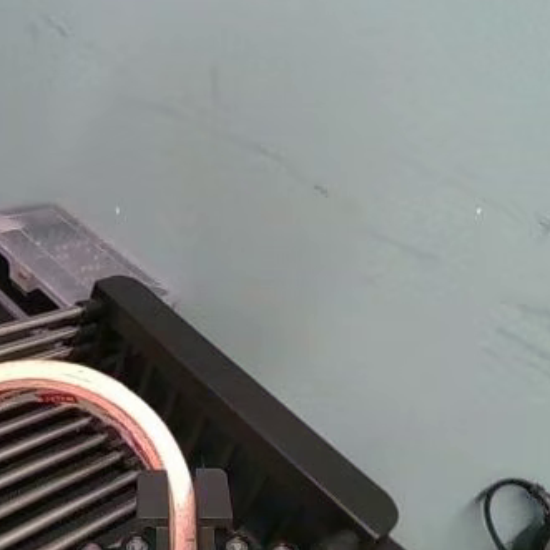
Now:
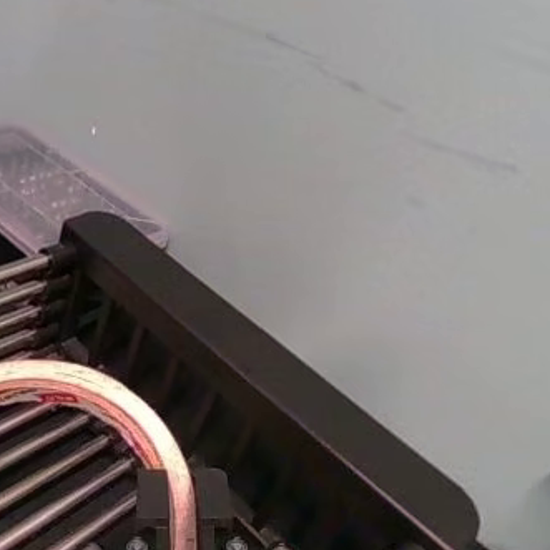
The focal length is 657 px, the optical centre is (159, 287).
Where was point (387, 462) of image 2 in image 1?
[332, 472]
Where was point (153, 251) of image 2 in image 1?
[163, 308]
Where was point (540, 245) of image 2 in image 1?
[457, 316]
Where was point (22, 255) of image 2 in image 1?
[56, 307]
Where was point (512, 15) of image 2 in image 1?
[433, 148]
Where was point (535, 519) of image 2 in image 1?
[461, 539]
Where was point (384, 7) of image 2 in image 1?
[345, 134]
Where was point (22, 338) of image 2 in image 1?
hidden
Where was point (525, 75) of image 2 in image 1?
[443, 191]
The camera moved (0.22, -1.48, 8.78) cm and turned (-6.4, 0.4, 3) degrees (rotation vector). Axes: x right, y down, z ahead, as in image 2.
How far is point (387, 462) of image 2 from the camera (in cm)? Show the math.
In image 1: (332, 472)
Lens distortion: small
Corrected for the turn = (332, 472) rotated by (6.4, -0.4, -3) degrees = (330, 386)
Shift in y = 386 - 462 = -76 px
Pixels from centre = 386 - 287 = 99 px
Depth = (focal length * move down - pixels from centre * move ahead) / shift = (657 * (-1.48) - 99 * 8.78) / (-76) = (-972.36 - 869.22) / (-76) = -1841.58 / (-76) = 24.2 cm
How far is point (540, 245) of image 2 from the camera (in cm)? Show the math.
In image 1: (457, 316)
Lens distortion: small
Corrected for the turn = (457, 316) rotated by (6.4, -0.4, -3) degrees = (451, 227)
Shift in x = 451 - 540 = -89 px
Pixels from centre = 451 - 159 = 292 px
Depth = (focal length * move right - pixels from centre * move ahead) / shift = (657 * 0.22 - 292 * 8.78) / (-89) = (144.54 - 2563.76) / (-89) = -2419.22 / (-89) = 27.2 cm
